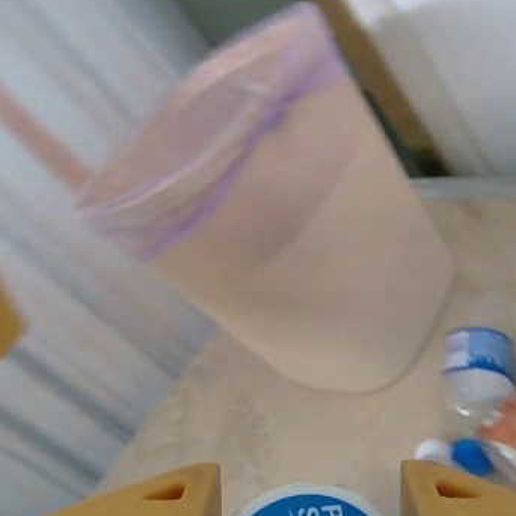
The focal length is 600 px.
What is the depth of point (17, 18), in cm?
74.2
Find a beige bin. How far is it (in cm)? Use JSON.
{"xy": [263, 192], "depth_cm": 45.3}
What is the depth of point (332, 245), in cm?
50.2
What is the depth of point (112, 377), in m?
0.86
